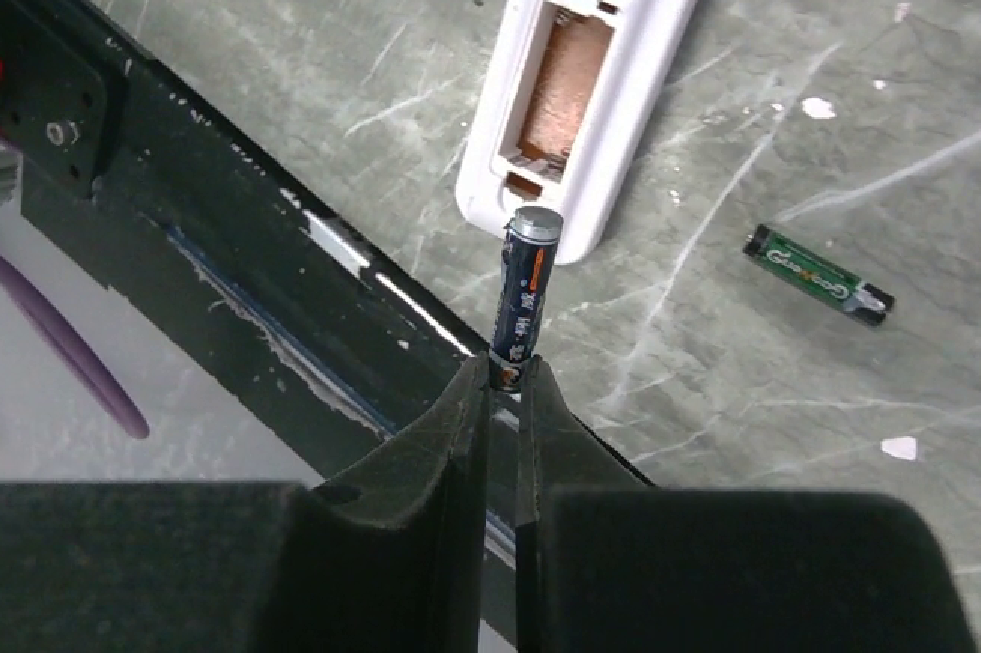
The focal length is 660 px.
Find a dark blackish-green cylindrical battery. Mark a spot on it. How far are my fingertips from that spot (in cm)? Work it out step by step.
Where the fingertips would meet: at (508, 371), depth ≈ 14.9 cm
Dark blackish-green cylindrical battery: at (829, 283), depth ≈ 18.1 cm
Ahead = object depth - fingertip depth = 18.1 - 14.9 = 3.2 cm
Right of the fingertips ≈ 8.8 cm
Down from the fingertips ≈ -2.0 cm
Total distance = √(ahead² + right² + down²) = √(3.2² + 8.8² + (-2.0)²) = 9.6 cm
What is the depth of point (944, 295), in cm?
17.8
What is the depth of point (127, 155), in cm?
29.2
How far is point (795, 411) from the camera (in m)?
0.209
